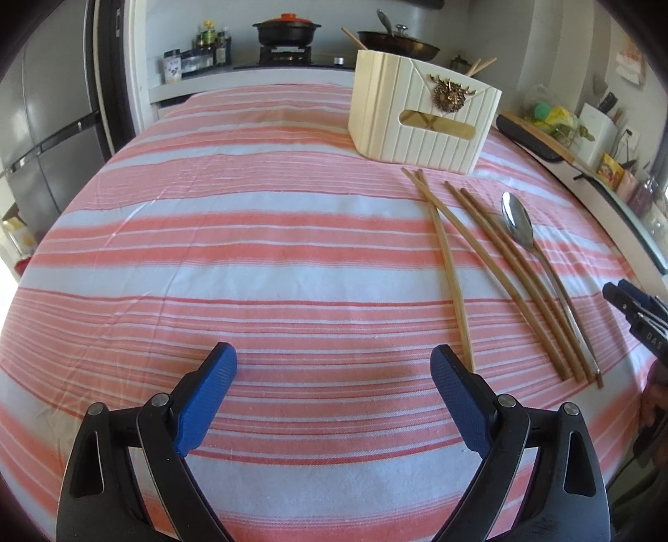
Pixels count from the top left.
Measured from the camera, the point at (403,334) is 131 millimeters away.
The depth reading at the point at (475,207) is 229 millimeters.
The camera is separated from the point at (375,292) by 147 millimeters.
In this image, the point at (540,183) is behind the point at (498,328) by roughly 197 millimeters.
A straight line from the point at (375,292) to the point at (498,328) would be 85 millimeters long.
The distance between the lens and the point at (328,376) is 113 millimeters.
